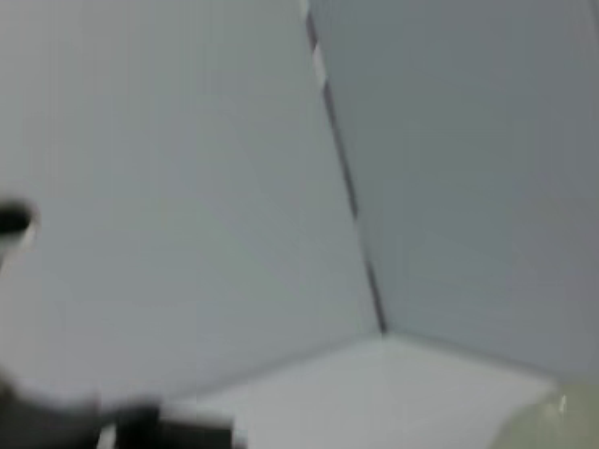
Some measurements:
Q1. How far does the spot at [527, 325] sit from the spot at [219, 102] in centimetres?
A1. 36.4

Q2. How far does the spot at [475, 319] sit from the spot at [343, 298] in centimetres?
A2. 18.5

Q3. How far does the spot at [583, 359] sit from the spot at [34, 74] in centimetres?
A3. 52.9

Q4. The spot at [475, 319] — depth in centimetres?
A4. 86.3

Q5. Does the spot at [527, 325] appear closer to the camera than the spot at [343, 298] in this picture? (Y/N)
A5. Y.

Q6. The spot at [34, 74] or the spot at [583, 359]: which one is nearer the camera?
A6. spot at [583, 359]

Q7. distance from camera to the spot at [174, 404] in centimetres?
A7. 94.7

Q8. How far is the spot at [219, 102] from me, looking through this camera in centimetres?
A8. 94.6

